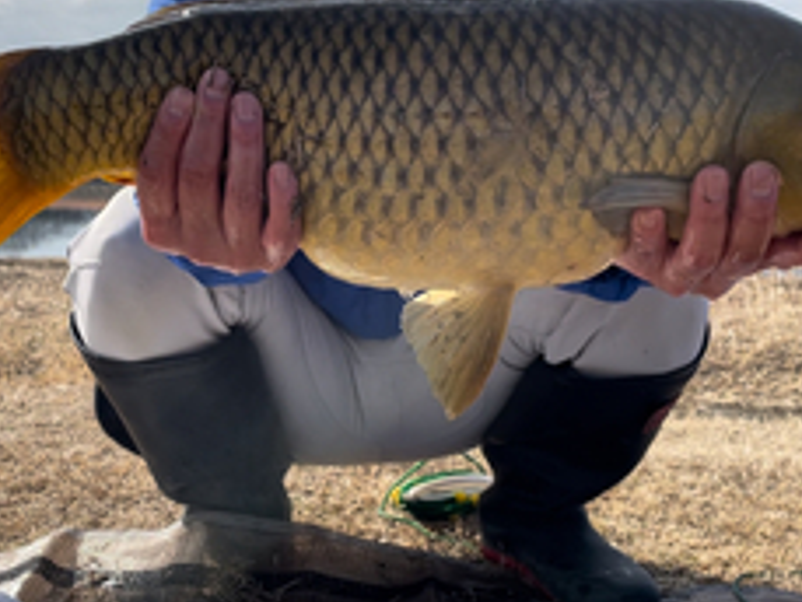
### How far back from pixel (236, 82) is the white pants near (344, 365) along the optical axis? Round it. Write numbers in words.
Forty-two centimetres.

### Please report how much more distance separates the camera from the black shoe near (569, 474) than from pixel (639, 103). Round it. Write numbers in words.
Forty-three centimetres.

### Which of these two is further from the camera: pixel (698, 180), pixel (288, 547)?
Pixel (288, 547).

